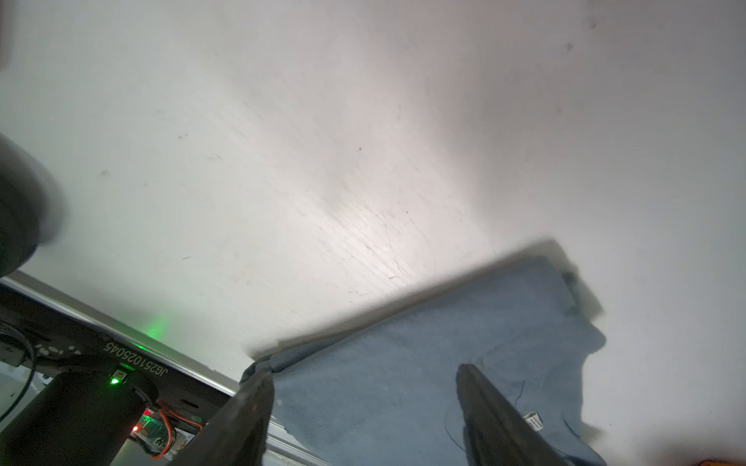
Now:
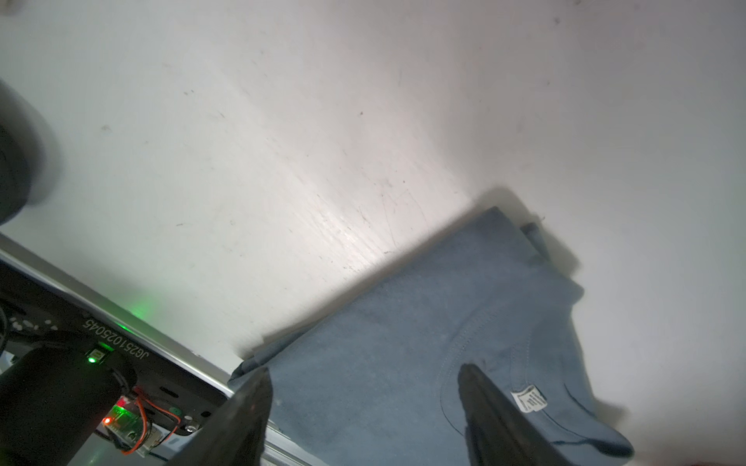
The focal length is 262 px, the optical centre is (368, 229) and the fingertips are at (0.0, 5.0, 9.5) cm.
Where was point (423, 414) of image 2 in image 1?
[426, 424]
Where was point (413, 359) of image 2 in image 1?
[428, 379]
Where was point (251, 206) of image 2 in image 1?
[254, 239]
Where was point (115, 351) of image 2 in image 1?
[136, 371]
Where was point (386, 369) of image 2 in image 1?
[400, 384]
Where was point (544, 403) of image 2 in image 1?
[541, 426]
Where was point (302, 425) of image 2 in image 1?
[308, 426]
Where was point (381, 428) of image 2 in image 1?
[383, 433]
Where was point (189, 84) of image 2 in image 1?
[183, 128]
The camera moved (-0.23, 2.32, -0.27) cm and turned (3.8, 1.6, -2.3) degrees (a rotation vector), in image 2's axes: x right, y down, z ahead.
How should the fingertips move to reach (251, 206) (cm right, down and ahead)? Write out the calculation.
In image 1: (254, 239)
Lens distortion: small
Without the rotation = (254, 239) rotated by (-3.8, -1.6, 2.3) degrees = (244, 252)
Disparity in y = 252 - 206 = 46 px
Pixels from centre = 252 - 229 = 23 px
Depth = (focal length × move down - pixels from centre × move ahead) / disparity = (262 × 2.32 - 23 × (-0.27)) / 46 = (607.84 - (-6.21)) / 46 = 614.05 / 46 = 13.3 cm
Right of the camera = (x - centre x) × depth / focal length = (251 - 368) × 13.3 / 262 = -5.9 cm
Down from the camera = (y - centre y) × depth / focal length = (206 - 229) × 13.3 / 262 = -1.2 cm
Offset = (right, down, depth) - fingertips = (-5.9, -1.2, 13.3) - (0.0, 5.0, 9.5) = (-5.9, -6.2, 3.8) cm
Is that point where the fingertips would close? no
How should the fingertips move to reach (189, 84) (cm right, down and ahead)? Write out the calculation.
In image 1: (183, 128)
Lens distortion: small
Without the rotation = (183, 128) rotated by (-3.8, -1.6, 2.3) degrees = (180, 138)
Disparity in y = 138 - 84 = 54 px
Pixels from centre = 138 - 229 = -91 px
Depth = (focal length × move down - pixels from centre × move ahead) / disparity = (262 × 2.32 - (-91) × (-0.27)) / 54 = (607.84 - 24.57) / 54 = 583.27 / 54 = 10.8 cm
Right of the camera ≈ -7.4 cm
Down from the camera ≈ -5.6 cm
Offset = (right, down, depth) - fingertips = (-7.4, -5.6, 10.8) - (0.0, 5.0, 9.5) = (-7.4, -10.6, 1.3) cm
Is that point where the fingertips would close? no
